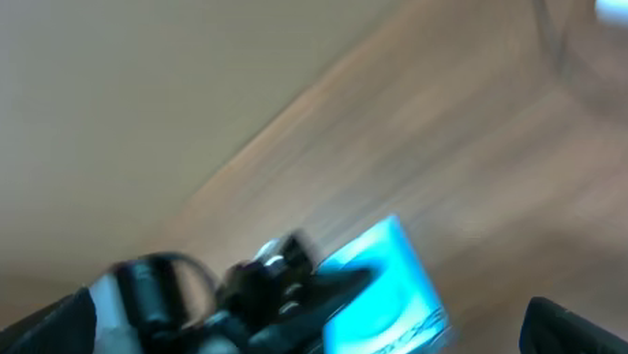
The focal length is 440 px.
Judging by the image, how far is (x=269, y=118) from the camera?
0.70 meters

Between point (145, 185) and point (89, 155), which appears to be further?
point (145, 185)

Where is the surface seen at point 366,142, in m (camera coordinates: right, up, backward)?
(0.065, 0.043, -0.553)

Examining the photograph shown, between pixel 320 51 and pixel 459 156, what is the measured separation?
0.859 ft

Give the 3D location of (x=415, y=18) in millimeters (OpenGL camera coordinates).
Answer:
(129, 202, -555)

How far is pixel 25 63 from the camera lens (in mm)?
506

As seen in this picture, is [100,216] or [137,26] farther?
[100,216]

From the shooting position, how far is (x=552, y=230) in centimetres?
38.6

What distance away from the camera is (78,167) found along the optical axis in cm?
66.3

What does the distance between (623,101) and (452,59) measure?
7.03 inches

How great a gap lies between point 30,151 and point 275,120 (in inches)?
13.73

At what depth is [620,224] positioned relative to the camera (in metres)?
0.35

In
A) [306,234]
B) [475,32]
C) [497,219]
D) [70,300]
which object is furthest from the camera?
[306,234]

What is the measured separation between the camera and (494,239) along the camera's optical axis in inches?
16.38

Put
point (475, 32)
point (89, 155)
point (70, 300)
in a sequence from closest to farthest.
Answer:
point (70, 300) → point (475, 32) → point (89, 155)

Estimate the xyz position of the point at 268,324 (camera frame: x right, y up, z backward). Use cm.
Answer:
(-2.9, -9.3, -28.3)

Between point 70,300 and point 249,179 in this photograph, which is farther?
point 249,179

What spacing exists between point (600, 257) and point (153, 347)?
0.35 m

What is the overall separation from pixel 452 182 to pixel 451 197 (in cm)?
1.6

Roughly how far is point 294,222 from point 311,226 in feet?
0.11

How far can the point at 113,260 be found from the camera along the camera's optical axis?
0.88 m

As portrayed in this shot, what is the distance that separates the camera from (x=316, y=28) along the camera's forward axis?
58.6 cm

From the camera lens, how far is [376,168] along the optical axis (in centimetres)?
53.2
